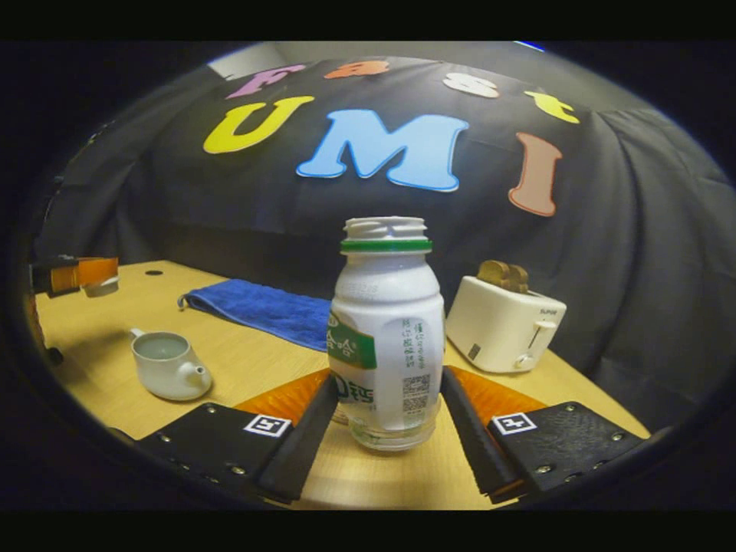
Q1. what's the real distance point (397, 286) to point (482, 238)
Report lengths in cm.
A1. 43.6 cm

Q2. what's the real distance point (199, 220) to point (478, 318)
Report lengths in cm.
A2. 77.8 cm

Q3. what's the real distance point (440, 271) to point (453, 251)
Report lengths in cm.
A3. 5.8 cm

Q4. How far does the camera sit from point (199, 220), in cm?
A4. 54.0 cm

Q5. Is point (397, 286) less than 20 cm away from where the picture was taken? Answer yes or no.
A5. yes

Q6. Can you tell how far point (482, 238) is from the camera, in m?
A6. 0.449 m

